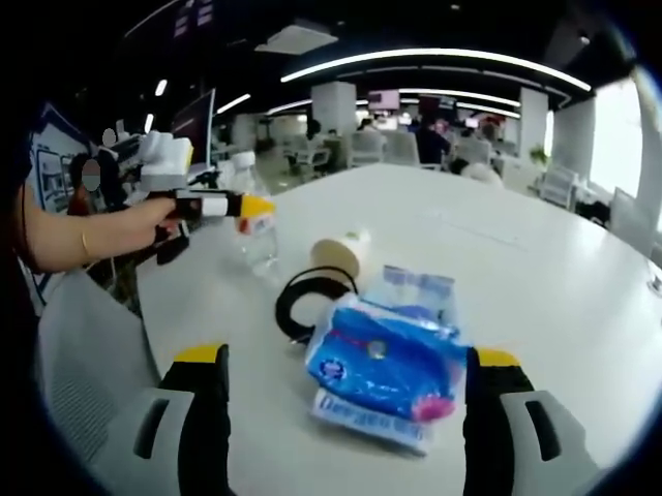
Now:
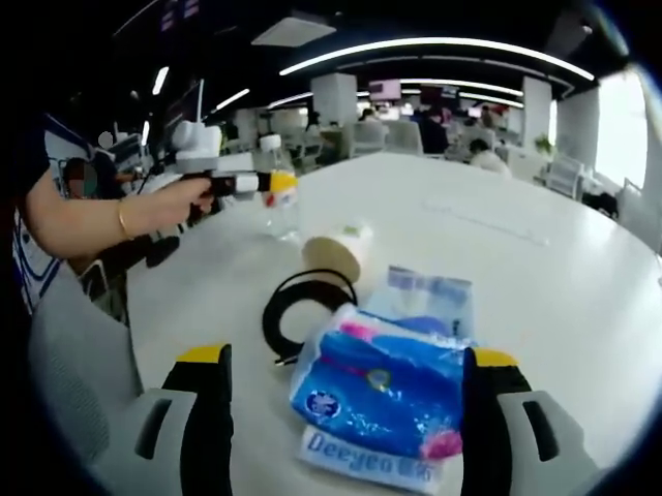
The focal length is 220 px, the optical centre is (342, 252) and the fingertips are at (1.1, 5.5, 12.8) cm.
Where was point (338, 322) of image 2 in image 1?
[344, 307]
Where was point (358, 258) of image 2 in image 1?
[358, 258]
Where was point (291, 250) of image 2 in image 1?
[299, 250]
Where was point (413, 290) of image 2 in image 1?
[404, 285]
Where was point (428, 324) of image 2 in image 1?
[418, 312]
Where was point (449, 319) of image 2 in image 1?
[435, 309]
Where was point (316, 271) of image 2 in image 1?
[322, 268]
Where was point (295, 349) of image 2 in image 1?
[306, 331]
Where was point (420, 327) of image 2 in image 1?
[411, 313]
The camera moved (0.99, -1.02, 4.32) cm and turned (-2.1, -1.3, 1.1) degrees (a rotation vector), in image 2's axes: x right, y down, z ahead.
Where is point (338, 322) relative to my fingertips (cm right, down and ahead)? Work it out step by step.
Match in image 1: (344, 307)
Lens distortion: small
With the camera's turn undone = (344, 307) rotated by (2.1, 1.3, -1.1) degrees = (350, 298)
Disparity in y = 298 - 322 = -24 px
Pixels from centre = 298 - 252 = 46 px
Depth = (focal length * move down - pixels from centre * move ahead) / disparity = (220 * (-1.02) - 46 * 4.32) / (-24) = (-224.4 - 198.72) / (-24) = -423.12 / (-24) = 17.6 cm
Right of the camera ≈ -0.3 cm
Down from the camera ≈ 5.8 cm
Offset = (right, down, depth) - fingertips = (-0.3, 5.8, 17.6) - (1.1, 5.5, 12.8) = (-1.4, 0.3, 4.8) cm
Would the fingertips close on that exact spot? no
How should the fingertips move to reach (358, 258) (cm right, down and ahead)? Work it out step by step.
Match in image 1: (358, 258)
Lens distortion: small
With the camera's turn undone = (358, 258) rotated by (2.1, 1.3, -1.1) degrees = (363, 250)
Disparity in y = 250 - 258 = -8 px, too small to triangulate
Depth ≈ 23.5 cm
Right of the camera = (x - centre x) * depth / focal length = (358 - 342) * 23.5 / 220 = 1.7 cm
Down from the camera = (y - centre y) * depth / focal length = (258 - 252) * 23.5 / 220 = 0.6 cm
Offset = (right, down, depth) - fingertips = (1.7, 0.6, 23.5) - (1.1, 5.5, 12.8) = (0.6, -4.9, 10.7) cm
Would the fingertips close on that exact spot? no
